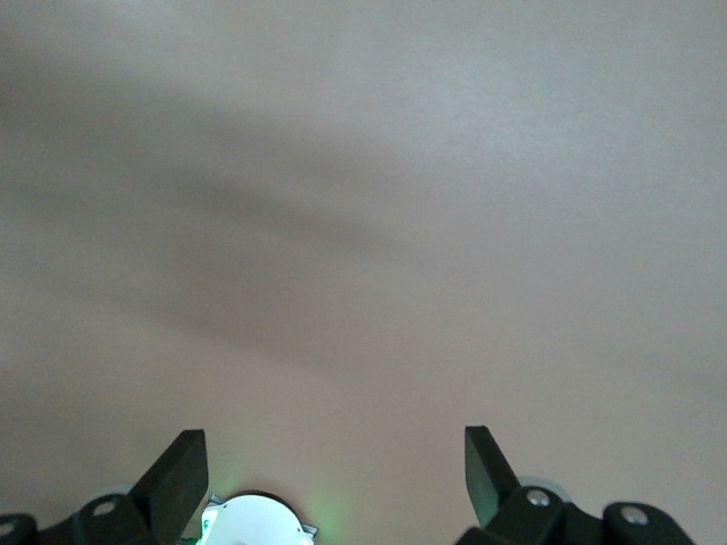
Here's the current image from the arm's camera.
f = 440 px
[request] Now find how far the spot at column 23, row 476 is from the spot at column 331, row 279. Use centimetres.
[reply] Approx. 66.0 centimetres
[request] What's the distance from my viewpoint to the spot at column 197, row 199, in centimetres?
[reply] Approx. 55.6 centimetres
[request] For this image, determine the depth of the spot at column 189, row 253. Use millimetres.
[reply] Approx. 582 millimetres
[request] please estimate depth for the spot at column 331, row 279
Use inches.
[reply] Approx. 22.6 inches
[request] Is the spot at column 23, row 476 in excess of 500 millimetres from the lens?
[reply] Yes
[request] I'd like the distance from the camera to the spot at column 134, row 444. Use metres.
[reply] Approx. 0.701 metres
